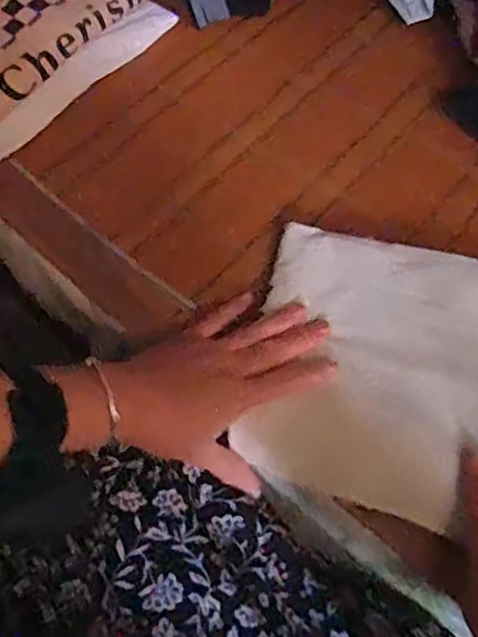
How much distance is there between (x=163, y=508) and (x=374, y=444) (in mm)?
161

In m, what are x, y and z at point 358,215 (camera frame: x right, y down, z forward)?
(0.112, -0.098, 0.608)

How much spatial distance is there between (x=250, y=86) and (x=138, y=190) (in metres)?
0.180

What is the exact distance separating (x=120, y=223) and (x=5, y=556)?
283 mm

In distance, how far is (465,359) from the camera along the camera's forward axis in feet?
1.708

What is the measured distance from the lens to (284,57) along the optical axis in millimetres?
686

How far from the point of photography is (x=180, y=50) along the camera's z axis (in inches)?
26.50

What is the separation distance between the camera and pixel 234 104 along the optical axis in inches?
25.84

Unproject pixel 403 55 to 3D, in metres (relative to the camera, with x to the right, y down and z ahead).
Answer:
(0.179, -0.285, 0.680)

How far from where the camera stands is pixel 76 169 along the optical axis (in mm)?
606

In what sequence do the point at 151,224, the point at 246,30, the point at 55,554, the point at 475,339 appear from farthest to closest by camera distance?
the point at 246,30
the point at 151,224
the point at 475,339
the point at 55,554

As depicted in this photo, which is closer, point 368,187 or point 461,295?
point 461,295

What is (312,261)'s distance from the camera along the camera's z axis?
551 mm

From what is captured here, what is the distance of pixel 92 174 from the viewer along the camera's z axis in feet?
1.986

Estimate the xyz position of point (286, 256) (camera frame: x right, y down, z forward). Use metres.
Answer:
(0.040, -0.054, 0.553)

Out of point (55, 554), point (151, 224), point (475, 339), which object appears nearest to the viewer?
point (55, 554)

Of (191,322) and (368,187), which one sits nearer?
(191,322)

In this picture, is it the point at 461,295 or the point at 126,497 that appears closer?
the point at 126,497

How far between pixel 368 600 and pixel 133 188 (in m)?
0.383

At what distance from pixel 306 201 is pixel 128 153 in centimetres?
18.2

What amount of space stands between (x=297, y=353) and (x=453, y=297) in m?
0.136

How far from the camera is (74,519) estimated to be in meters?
0.469

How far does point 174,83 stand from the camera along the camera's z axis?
659 millimetres
